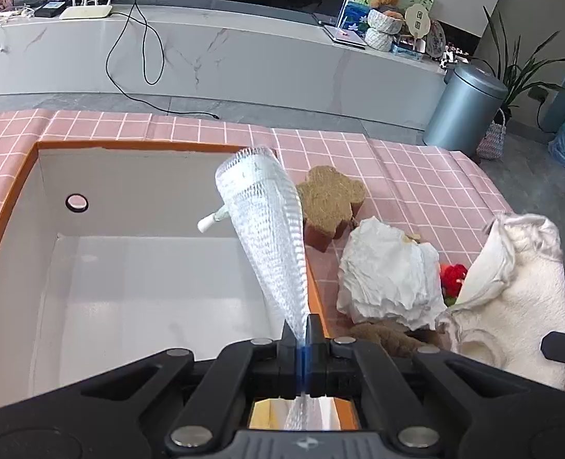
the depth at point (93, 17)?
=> 45.1 inches
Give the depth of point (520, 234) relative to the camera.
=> 9.1 inches
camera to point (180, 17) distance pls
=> 50.4 inches
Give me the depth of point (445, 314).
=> 9.6 inches
